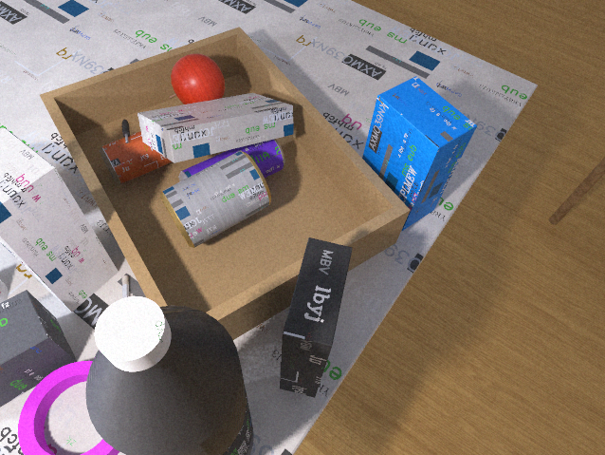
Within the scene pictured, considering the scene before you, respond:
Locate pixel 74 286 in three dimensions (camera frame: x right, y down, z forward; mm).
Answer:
(-249, 64, 506)

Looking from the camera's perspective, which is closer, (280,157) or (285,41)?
(280,157)

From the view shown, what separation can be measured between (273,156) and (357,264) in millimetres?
179

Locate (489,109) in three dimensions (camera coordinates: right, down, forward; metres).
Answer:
(0.303, -0.190, 0.750)

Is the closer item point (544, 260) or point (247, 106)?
point (247, 106)

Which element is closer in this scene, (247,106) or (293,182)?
(247,106)

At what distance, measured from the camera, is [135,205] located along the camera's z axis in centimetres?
60.9

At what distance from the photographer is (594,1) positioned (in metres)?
2.082

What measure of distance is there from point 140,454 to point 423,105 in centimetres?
42.8

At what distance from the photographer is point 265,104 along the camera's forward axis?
59.5 cm

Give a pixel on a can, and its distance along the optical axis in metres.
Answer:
(216, 198), 0.510 metres

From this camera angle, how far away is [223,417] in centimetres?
25.8

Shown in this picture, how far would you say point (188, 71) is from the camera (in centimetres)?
59.5

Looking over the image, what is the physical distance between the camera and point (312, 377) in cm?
43.2

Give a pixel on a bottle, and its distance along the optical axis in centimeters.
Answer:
[167, 383], 22.5 centimeters

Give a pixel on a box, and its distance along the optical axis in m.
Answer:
[313, 315], 0.362 m

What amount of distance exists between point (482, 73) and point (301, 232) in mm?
457

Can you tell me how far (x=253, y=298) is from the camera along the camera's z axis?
0.469 meters

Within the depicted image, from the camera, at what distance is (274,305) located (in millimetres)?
515

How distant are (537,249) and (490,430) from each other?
0.551 meters
